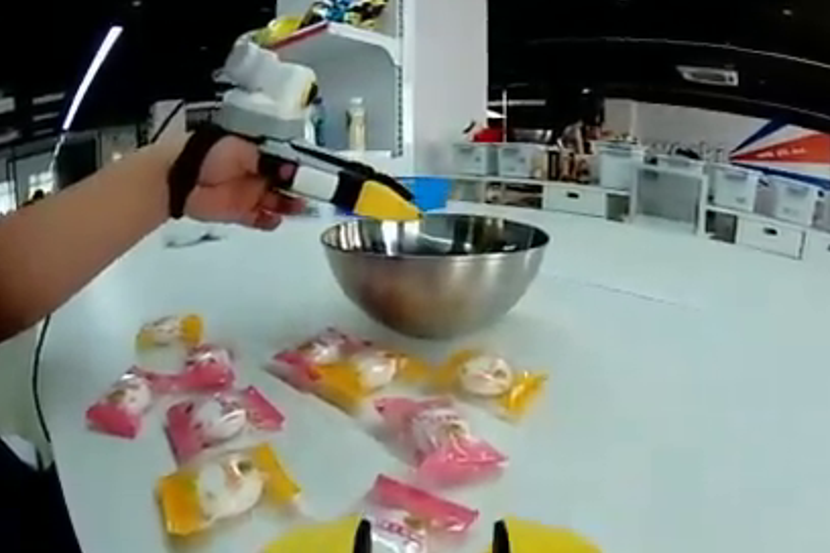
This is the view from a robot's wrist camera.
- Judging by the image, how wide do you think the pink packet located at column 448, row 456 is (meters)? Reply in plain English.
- Around 0.036 meters, I'd say.
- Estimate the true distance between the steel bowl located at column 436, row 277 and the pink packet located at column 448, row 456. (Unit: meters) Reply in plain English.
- Just about 0.130 meters.
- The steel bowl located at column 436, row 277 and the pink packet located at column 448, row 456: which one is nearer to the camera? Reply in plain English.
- The pink packet is the nearer one.
